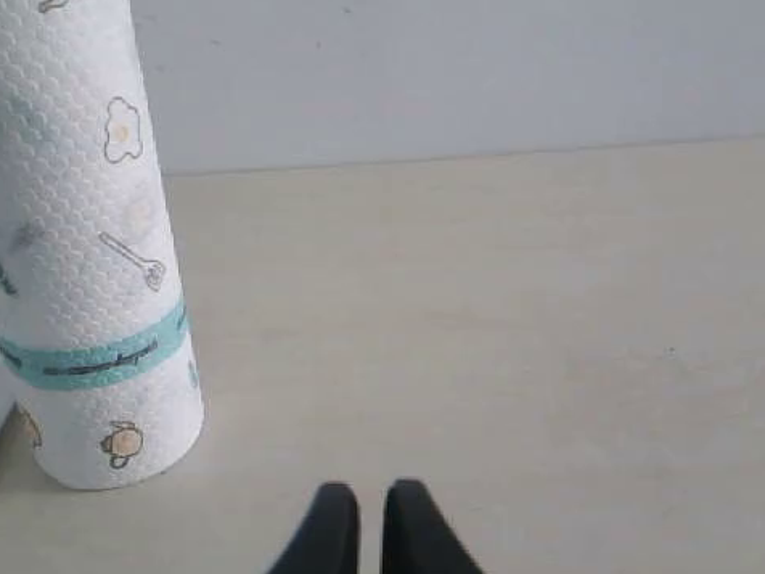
Measured against the claw, the roll at (68,232) lies left.
Depth-wise, along the approach, the roll at (68,232) lies in front of the fingers by 7.7 inches.
